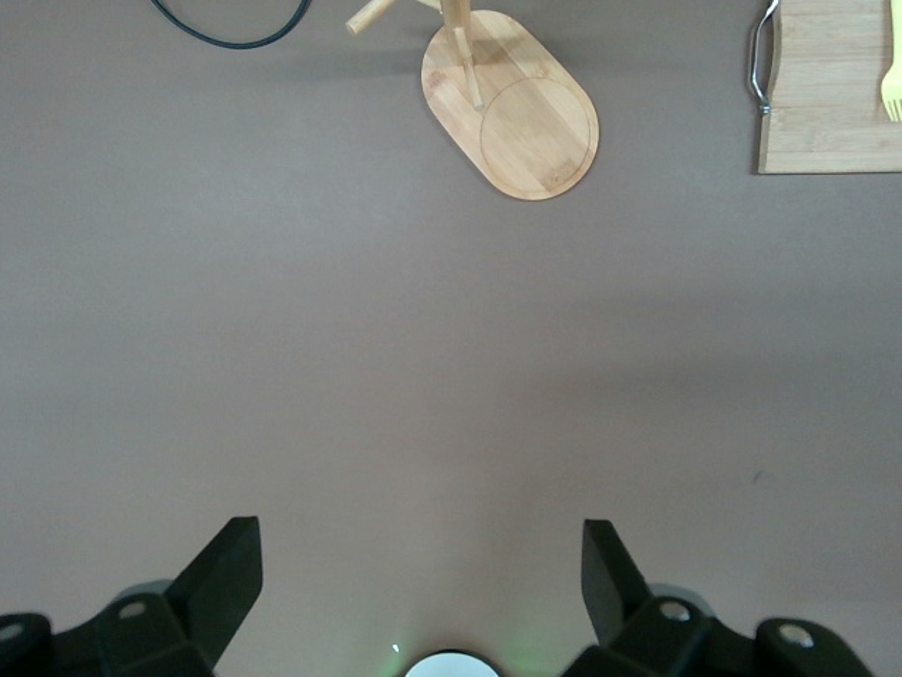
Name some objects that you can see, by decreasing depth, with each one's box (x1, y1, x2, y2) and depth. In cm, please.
wooden mug tree: [347, 0, 599, 200], 59.4 cm
wooden tray: [758, 0, 902, 173], 56.0 cm

